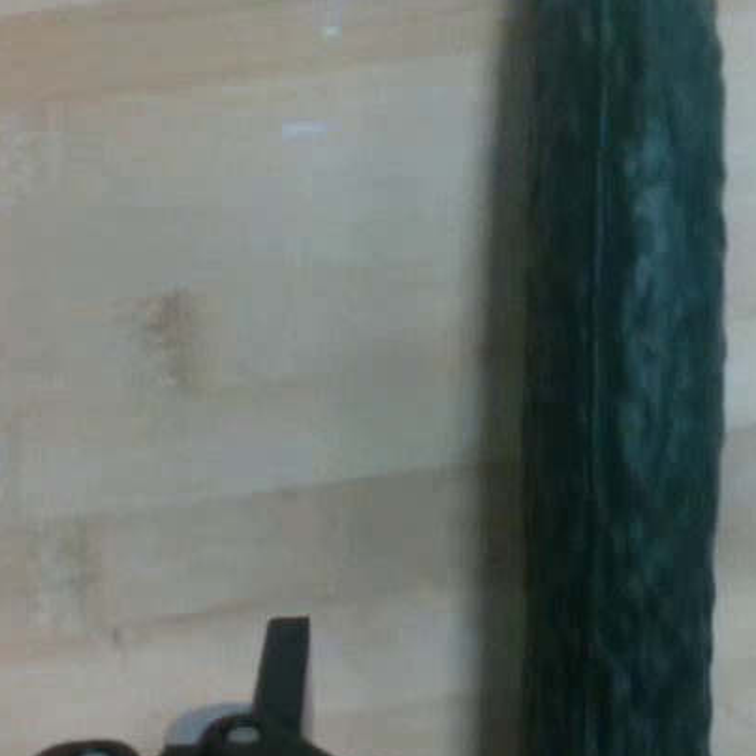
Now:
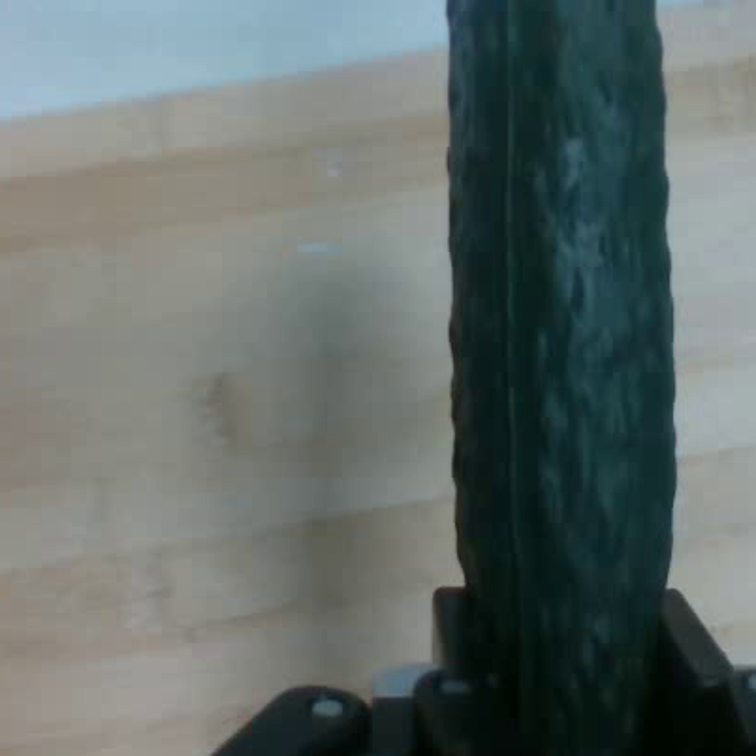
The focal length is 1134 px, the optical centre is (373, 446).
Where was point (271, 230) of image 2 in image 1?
[244, 104]
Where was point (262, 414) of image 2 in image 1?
[223, 348]
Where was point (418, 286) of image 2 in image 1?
[435, 186]
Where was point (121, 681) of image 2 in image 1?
[24, 695]
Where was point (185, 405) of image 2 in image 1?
[122, 332]
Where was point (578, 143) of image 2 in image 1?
moved
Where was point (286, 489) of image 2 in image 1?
[252, 449]
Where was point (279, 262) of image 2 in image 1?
[252, 147]
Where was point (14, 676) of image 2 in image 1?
out of view
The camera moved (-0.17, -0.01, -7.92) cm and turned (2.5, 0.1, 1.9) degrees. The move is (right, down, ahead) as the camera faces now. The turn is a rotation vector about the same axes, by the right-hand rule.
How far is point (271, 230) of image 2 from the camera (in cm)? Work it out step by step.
In image 1: (244, 104)
Lens distortion: small
Corrected for the turn = (244, 104) rotated by (-2.5, -0.1, -1.9) degrees = (233, 162)
Shift in y = 162 - 230 = -68 px
Pixels from centre = 162 - 446 = -284 px
Depth = (focal length * move down - pixels from centre * move ahead) / shift = (1134 * (-0.01) - (-284) * (-7.92)) / (-68) = (-11.34 - 2249.28) / (-68) = -2260.62 / (-68) = 33.2 cm
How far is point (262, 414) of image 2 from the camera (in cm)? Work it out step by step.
In image 1: (223, 348)
Lens distortion: small
Corrected for the turn = (223, 348) rotated by (-2.5, -0.1, -1.9) degrees = (219, 403)
Shift in x = 219 - 262 = -43 px
Pixels from centre = 219 - 373 = -154 px
Depth = (focal length * move right - pixels from centre * move ahead) / shift = (1134 * (-0.17) - (-154) * (-7.92)) / (-43) = (-192.78 - 1219.68) / (-43) = -1412.46 / (-43) = 32.8 cm
